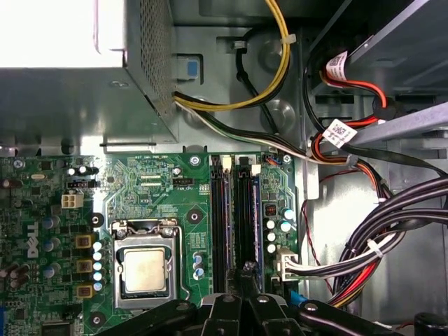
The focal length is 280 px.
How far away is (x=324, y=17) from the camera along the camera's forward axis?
8.63 inches

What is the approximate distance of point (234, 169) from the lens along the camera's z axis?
214mm

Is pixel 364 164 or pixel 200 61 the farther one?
pixel 200 61

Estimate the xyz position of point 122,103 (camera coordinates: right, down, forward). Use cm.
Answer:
(-4.0, -2.7, 10.9)

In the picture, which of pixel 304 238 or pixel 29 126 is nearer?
pixel 29 126

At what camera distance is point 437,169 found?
158mm

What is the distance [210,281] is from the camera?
0.703 feet

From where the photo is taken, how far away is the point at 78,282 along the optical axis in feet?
0.678

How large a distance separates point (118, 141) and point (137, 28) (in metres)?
0.133

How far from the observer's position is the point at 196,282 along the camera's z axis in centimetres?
21.3

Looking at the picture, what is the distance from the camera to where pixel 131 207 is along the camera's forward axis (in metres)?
0.212

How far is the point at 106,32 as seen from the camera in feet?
0.245

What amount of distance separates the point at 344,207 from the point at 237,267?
0.350 feet

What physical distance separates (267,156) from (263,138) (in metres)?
0.015

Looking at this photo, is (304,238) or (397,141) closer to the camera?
(397,141)

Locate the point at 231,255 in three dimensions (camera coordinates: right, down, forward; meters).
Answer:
(0.006, 0.064, 0.210)

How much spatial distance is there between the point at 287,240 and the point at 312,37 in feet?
0.557

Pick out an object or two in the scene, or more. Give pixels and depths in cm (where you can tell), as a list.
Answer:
- green motherboard (150, 179): 21.4 cm
- cables (327, 270)
